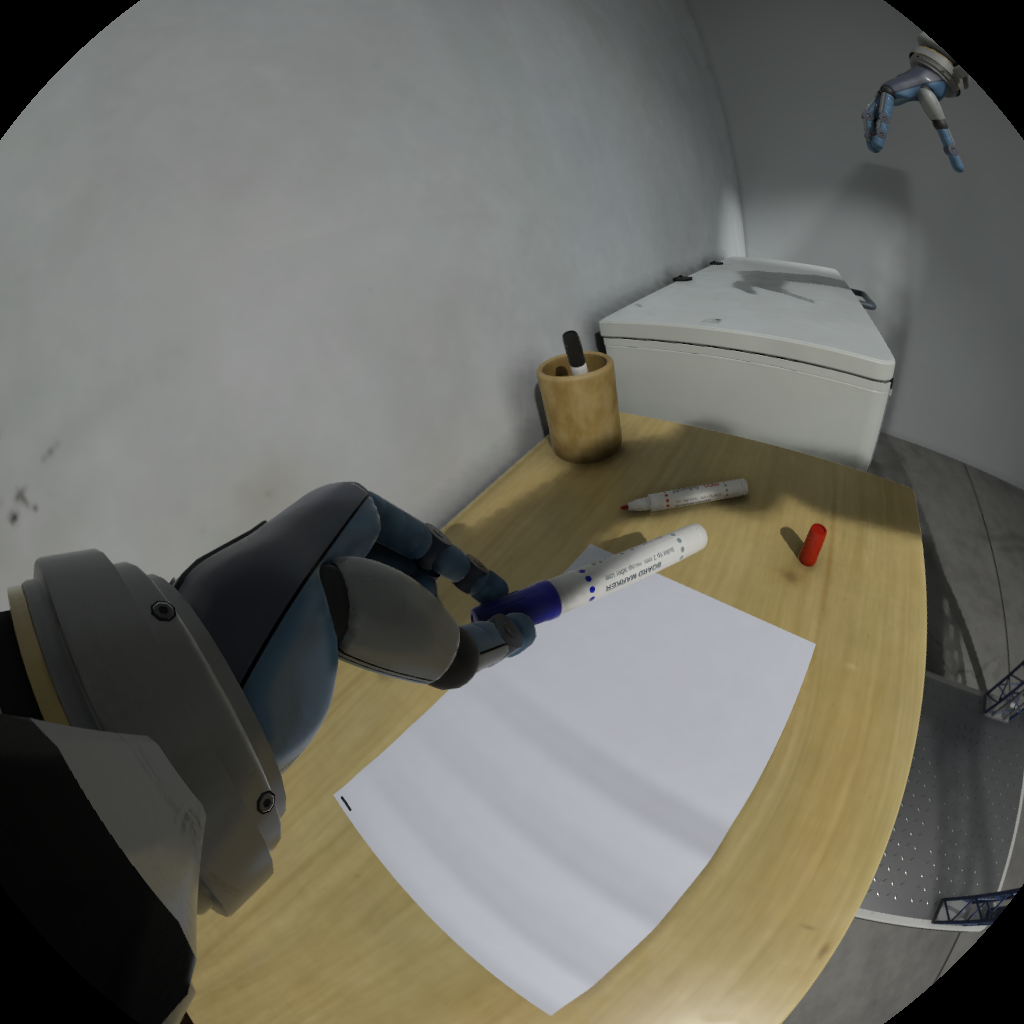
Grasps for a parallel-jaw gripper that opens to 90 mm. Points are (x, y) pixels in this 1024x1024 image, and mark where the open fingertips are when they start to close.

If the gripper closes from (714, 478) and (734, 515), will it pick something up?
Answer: Yes

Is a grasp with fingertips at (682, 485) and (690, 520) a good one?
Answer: Yes

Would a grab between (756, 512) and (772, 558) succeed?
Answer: No

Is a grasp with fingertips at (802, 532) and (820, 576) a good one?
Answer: Yes

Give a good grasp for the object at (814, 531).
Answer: [[791, 545], [827, 563]]

